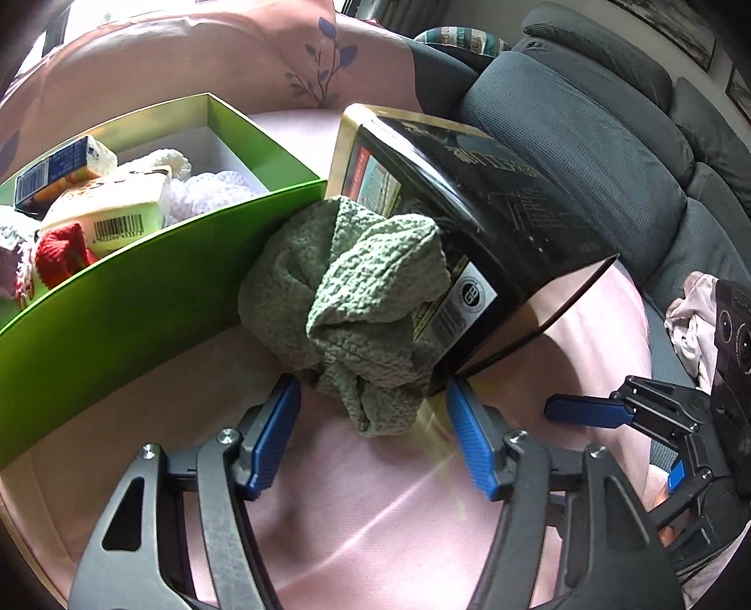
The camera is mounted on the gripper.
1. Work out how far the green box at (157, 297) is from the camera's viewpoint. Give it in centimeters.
8.5 cm
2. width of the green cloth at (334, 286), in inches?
3.1 in
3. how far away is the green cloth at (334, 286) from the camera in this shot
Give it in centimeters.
9.1 cm
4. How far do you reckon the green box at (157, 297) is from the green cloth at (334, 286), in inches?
2.7 in
